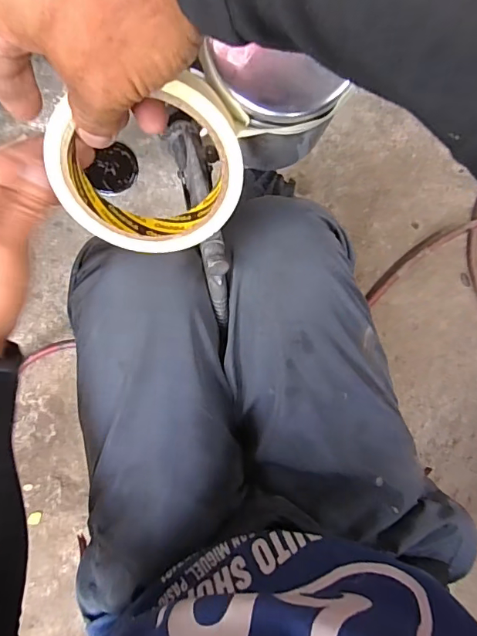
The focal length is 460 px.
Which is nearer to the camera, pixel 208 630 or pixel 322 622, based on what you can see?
pixel 322 622

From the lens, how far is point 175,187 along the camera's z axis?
0.73 m

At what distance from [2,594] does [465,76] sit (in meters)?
0.36

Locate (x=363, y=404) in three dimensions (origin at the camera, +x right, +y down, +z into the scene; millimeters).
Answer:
(97, 66, 354)

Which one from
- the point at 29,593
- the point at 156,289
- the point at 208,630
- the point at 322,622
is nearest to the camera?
the point at 322,622

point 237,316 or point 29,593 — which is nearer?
point 237,316

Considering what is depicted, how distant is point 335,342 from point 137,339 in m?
0.14

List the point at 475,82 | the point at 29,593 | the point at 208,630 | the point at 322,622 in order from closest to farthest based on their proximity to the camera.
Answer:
1. the point at 475,82
2. the point at 322,622
3. the point at 208,630
4. the point at 29,593

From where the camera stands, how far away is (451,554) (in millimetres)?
368

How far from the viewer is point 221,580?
311mm

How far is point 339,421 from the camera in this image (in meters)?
0.35

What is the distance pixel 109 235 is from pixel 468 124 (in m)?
0.19

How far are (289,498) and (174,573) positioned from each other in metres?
0.11

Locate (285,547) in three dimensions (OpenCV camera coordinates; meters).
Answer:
(0.032, 0.152, 0.304)

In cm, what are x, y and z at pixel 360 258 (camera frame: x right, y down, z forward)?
(20.0, -9.8, 75.2)

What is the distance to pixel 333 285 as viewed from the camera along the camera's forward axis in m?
0.34

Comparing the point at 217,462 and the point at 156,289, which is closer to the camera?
the point at 156,289

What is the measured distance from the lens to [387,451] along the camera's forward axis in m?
0.36

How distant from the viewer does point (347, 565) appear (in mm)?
279

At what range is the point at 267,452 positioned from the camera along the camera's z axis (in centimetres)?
38.3

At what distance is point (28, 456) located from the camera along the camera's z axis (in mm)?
720

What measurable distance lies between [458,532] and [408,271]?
45.2cm

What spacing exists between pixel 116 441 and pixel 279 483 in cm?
14.2
